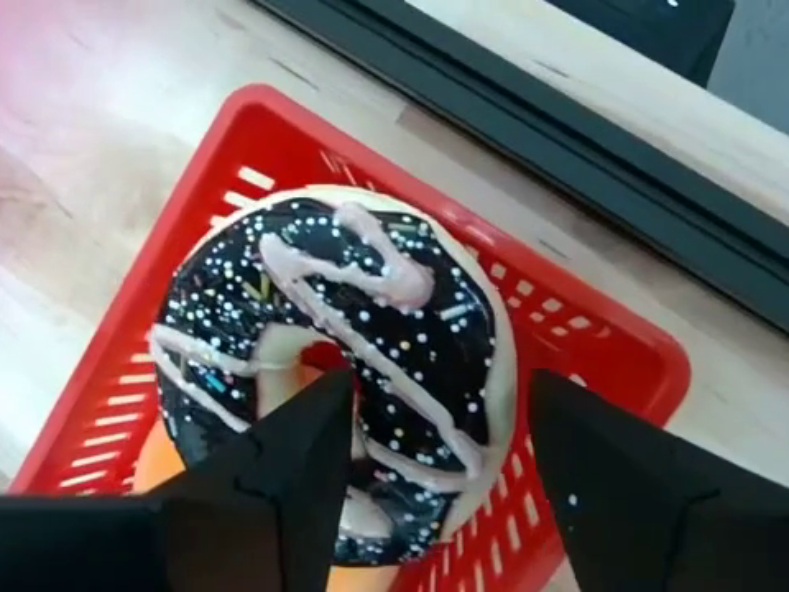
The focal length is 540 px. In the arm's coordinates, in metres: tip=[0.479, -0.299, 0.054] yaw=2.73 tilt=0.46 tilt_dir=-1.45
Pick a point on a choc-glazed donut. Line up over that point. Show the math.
Choc-glazed donut: pixel (327, 265)
Spot straight below the gripper: (443, 390)
Error right in the image: about -0.019 m
Error up in the image: about 0.024 m
Image right, in the arm's axes = (cos(yaw), sin(yaw)) = (cos(2.73), sin(2.73)) = (-0.916, 0.400)
Image up, in the arm's axes = (-sin(yaw), cos(yaw)) = (-0.400, -0.916)
Move = error right * image right + error up * image up = -0.019 * (-0.916, 0.400) + 0.024 * (-0.400, -0.916) = (0.008, -0.030) m
New position = tip + move = (0.479, -0.299) + (0.008, -0.030) = (0.487, -0.329) m
Distance to move = sqrt(0.008^2 + (-0.030)^2) = 0.031 m
Lined up already (within 0.02 m)? 0.031 >= 0.02, so no
